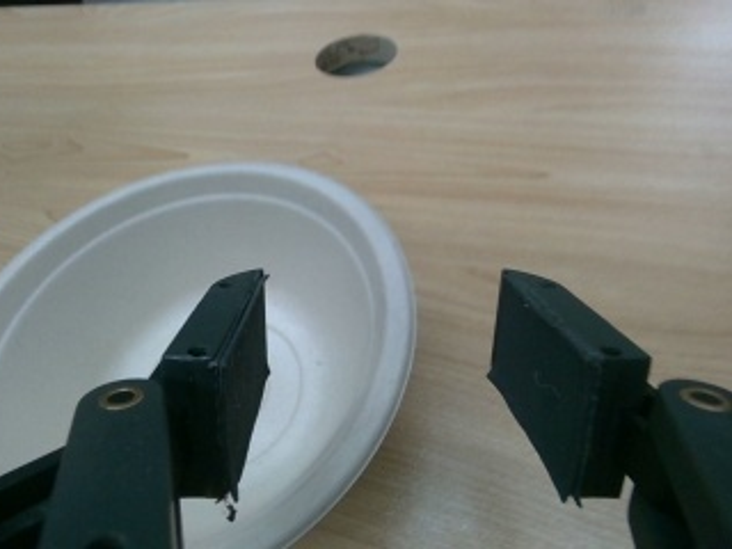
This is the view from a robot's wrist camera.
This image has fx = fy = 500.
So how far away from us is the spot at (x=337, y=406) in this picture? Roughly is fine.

approx. 6 inches

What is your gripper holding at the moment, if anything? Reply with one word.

Nothing

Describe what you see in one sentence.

A black two-fingered gripper is open above a light wood-grain tabletop, with its left finger over a round white bowl and an oval-looking hole in the table further back.

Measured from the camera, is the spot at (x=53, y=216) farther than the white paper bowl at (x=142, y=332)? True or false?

true

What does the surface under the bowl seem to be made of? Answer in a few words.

Light wood or wood-look laminate

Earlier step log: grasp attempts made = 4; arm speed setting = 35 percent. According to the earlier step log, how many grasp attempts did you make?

I made 4 grasp attempts.

